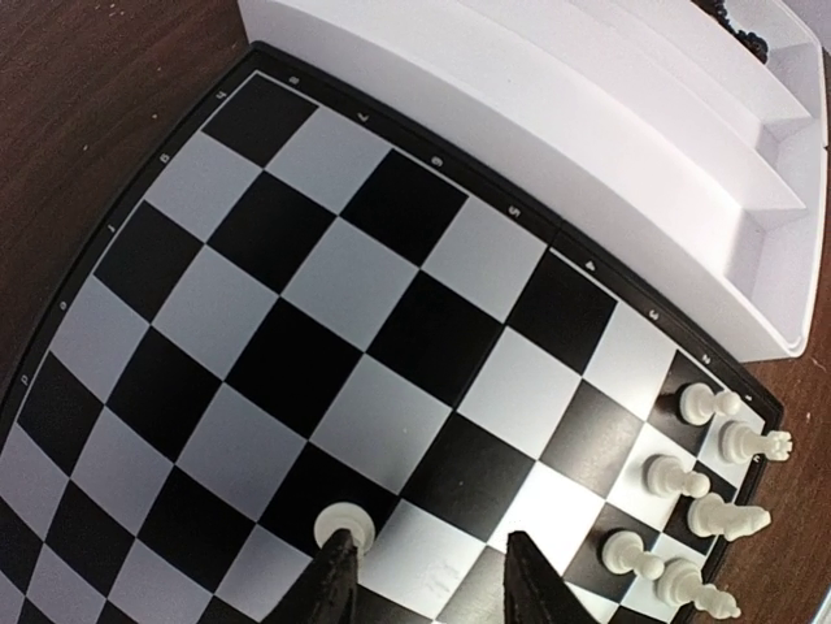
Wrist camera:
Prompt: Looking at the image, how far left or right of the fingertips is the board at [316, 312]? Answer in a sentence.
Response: I need to move sideways to line up with the board at [316, 312], and the move is 3.5 centimeters left.

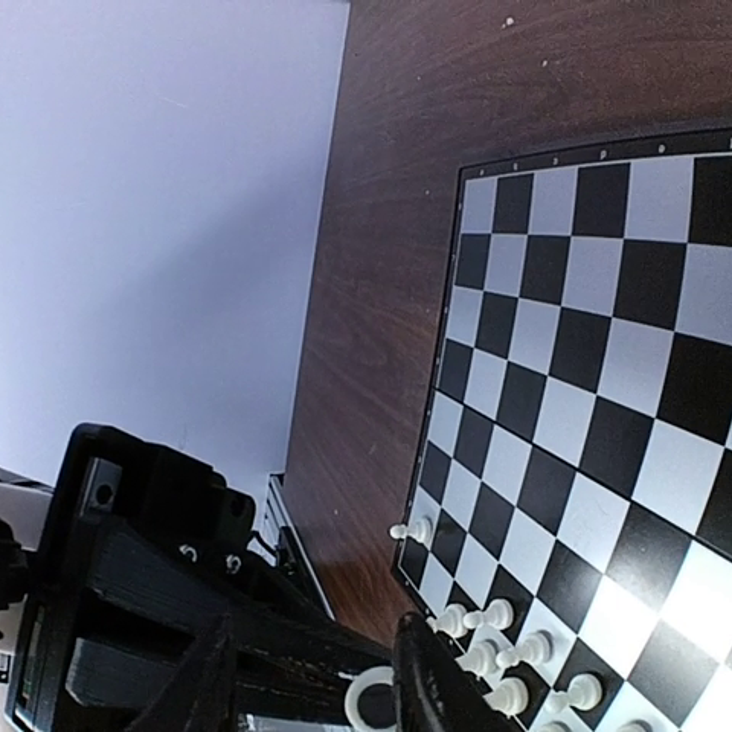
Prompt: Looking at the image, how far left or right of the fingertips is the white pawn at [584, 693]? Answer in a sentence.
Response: I need to move sideways to line up with the white pawn at [584, 693], and the move is 10.8 centimeters right.

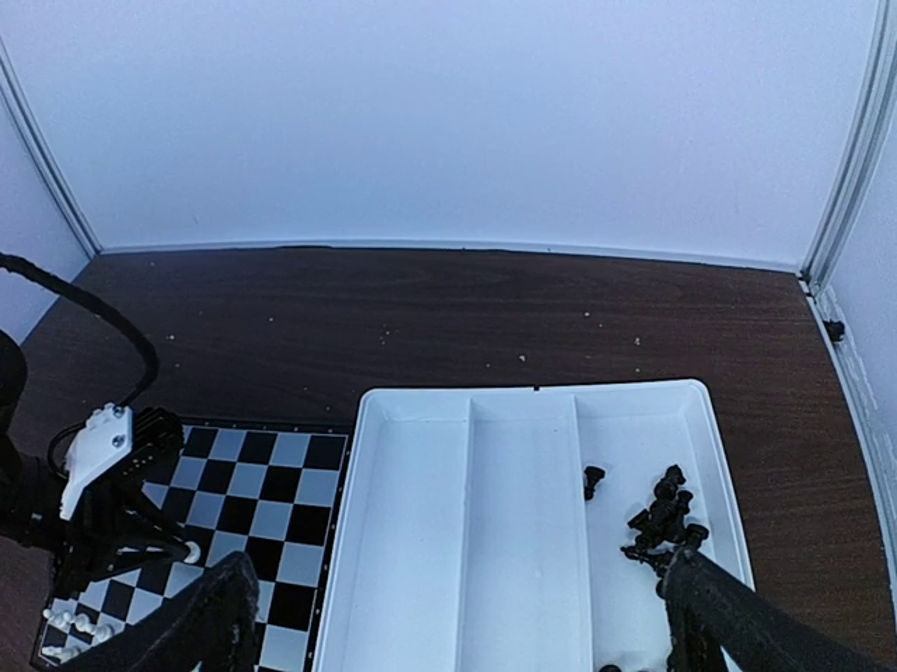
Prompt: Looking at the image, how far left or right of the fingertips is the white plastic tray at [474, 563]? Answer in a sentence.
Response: I need to move sideways to line up with the white plastic tray at [474, 563], and the move is 1.1 centimeters right.

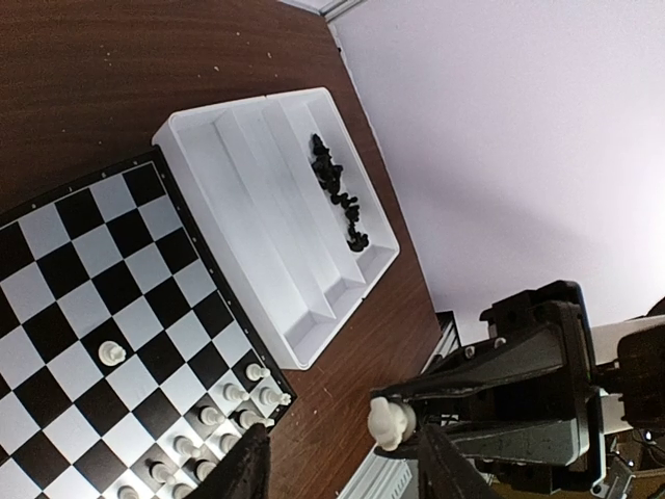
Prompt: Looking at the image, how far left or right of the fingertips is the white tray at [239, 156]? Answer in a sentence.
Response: I need to move sideways to line up with the white tray at [239, 156], and the move is 11.2 centimeters left.

